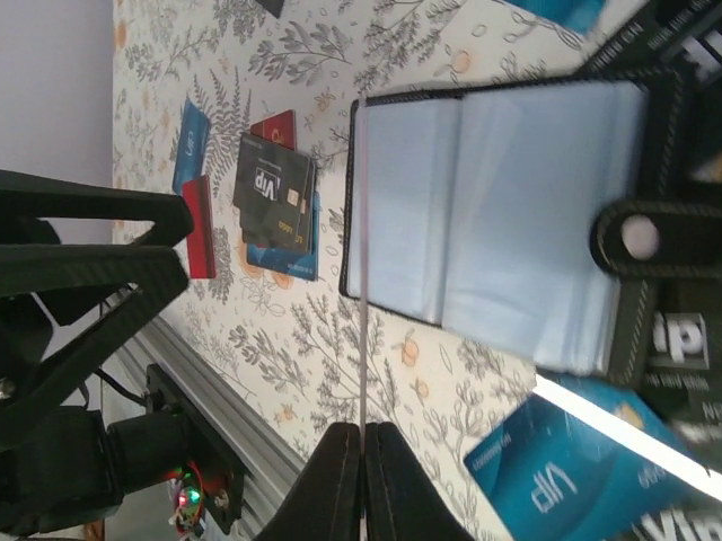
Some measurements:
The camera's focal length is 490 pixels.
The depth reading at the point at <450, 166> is 19.9 centimeters.
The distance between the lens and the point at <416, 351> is 23.8 centimeters.
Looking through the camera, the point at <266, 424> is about 35.5 centimeters away.
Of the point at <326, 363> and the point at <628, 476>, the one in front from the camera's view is the point at <628, 476>.
